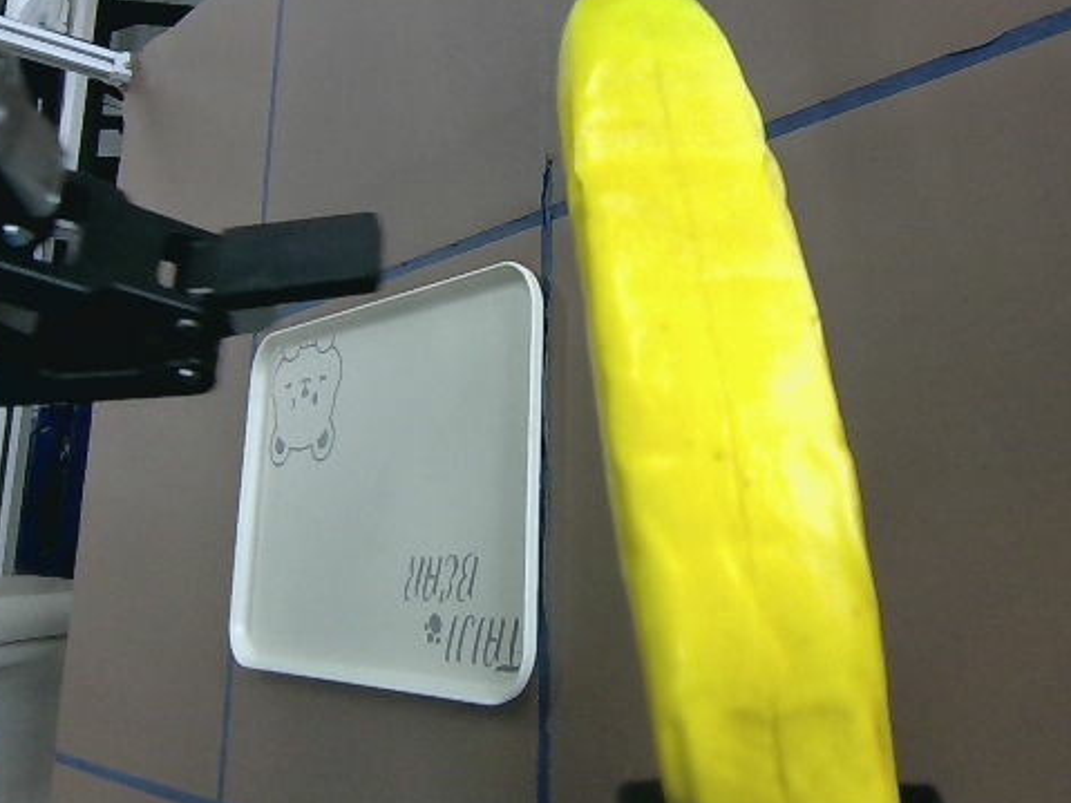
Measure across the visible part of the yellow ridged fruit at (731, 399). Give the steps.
Physical size: about 2.9 cm
Edge pixels: (602, 421), (829, 383)
Apparent size = sqrt((829 - 602)^2 + (421 - 383)^2) = 230 px
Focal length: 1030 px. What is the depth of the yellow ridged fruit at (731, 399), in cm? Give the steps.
Depth = focal length * physical size / apparent size = 1030 * 2.9 / 230 = 13.0 cm
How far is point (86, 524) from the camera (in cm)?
113.6
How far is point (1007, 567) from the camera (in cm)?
41.6
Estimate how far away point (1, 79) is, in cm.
26.4
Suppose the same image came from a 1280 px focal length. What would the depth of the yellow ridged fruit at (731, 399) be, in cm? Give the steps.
Depth = focal length * physical size / apparent size = 1280 * 2.9 / 230 = 16.1 cm
